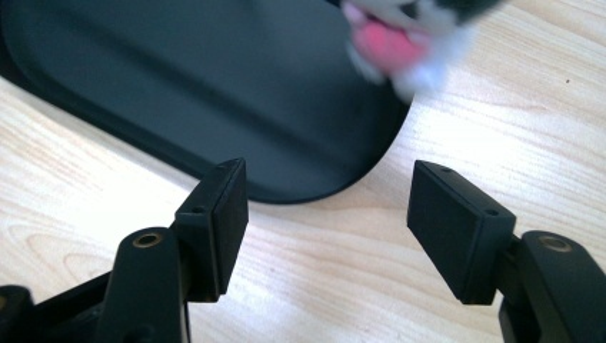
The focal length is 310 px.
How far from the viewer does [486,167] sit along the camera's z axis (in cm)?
19.6

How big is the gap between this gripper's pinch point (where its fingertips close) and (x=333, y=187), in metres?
0.087

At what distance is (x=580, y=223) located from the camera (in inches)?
7.48

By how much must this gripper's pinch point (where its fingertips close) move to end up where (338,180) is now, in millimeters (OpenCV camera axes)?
(14, 0, 86)

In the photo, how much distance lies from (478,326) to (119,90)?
278 millimetres

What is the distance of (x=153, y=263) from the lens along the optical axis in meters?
0.060

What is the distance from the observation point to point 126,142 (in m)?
0.209

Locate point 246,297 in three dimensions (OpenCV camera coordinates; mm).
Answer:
(-36, 81, 198)

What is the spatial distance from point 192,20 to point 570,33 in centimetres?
25.0

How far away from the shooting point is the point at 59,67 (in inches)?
8.53

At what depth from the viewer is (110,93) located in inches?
8.36

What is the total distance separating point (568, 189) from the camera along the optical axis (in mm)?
192

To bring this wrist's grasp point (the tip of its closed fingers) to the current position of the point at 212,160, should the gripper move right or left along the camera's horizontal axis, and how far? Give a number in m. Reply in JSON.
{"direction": "left", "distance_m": 0.068}

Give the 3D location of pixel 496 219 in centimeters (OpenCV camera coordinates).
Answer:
(4.4, 1.1, 6.9)

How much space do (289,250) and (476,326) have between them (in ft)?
0.405

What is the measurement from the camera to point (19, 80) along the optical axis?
0.217 meters

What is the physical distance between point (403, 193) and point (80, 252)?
21.7 centimetres

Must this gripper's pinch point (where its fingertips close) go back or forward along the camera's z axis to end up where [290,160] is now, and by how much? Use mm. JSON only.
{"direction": "forward", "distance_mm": 89}

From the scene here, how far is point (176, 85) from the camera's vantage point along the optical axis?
21.0 centimetres

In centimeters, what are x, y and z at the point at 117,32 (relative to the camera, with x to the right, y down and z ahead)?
(-12.9, -9.7, 21.5)

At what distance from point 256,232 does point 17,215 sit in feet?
0.544

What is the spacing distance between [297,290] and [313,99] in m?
0.123
